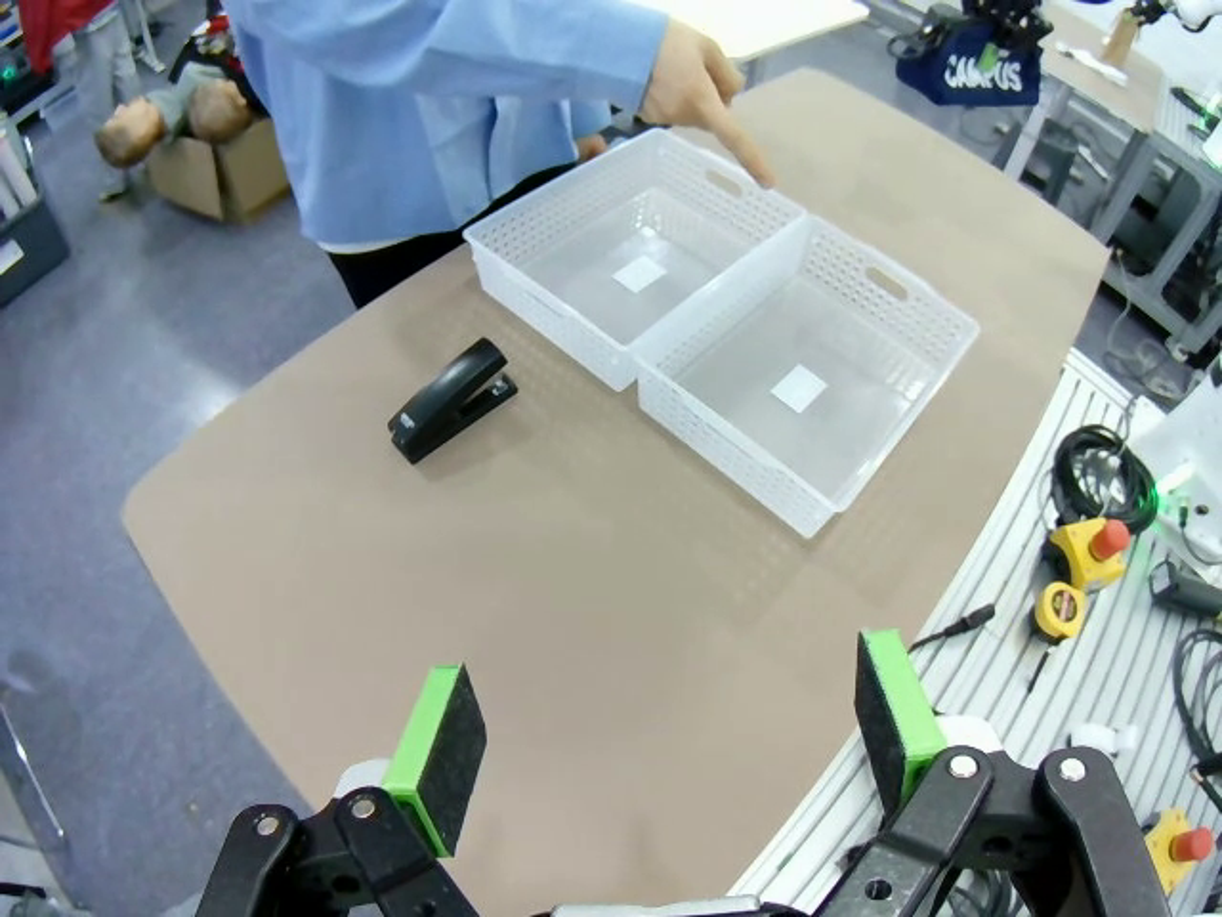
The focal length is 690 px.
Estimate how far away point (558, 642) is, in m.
0.51
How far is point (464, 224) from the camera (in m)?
0.77
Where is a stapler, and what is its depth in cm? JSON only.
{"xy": [453, 400], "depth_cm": 56.1}
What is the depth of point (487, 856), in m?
0.42
